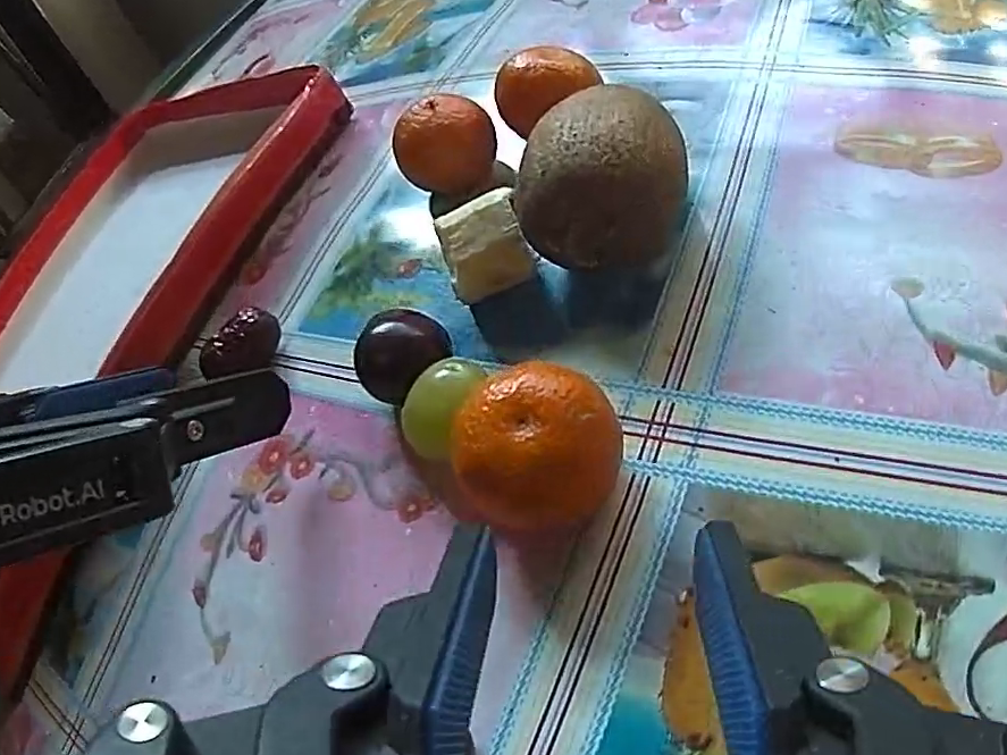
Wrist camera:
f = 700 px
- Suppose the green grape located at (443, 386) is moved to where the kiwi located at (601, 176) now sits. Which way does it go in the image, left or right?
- Right
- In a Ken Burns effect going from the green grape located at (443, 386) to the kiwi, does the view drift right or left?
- Right
